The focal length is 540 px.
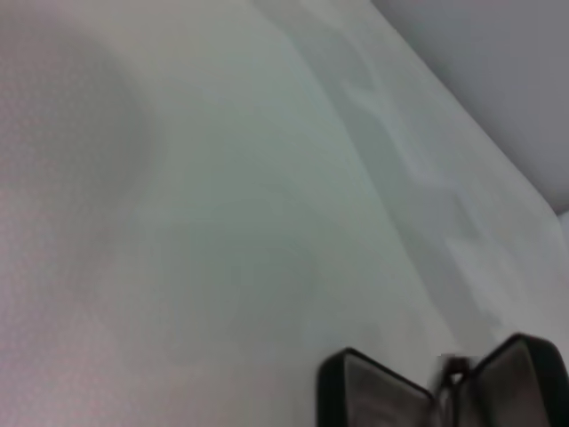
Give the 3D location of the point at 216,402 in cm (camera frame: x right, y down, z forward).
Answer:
(-2.3, 5.9, 16.9)

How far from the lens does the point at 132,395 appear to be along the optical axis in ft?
0.491

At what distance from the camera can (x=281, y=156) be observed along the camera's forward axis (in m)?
0.262

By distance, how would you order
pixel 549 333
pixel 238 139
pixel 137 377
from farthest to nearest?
1. pixel 549 333
2. pixel 238 139
3. pixel 137 377

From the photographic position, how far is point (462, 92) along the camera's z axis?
55.2cm

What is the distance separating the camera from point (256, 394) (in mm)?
182

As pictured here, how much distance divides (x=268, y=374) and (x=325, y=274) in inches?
2.58

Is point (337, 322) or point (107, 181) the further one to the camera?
point (337, 322)

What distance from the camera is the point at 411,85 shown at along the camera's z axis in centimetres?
46.4

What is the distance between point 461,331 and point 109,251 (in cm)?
22.4

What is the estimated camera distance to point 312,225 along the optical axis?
0.254 metres

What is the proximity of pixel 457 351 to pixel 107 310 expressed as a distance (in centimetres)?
21.1

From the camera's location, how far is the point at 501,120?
565 mm

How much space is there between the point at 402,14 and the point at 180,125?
0.359 m

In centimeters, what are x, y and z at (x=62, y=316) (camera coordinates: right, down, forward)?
(-6.1, 2.7, 14.6)

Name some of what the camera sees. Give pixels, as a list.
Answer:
- glasses [453,368]
- case [369,395]

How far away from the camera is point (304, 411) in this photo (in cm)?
19.5

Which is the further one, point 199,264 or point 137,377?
point 199,264
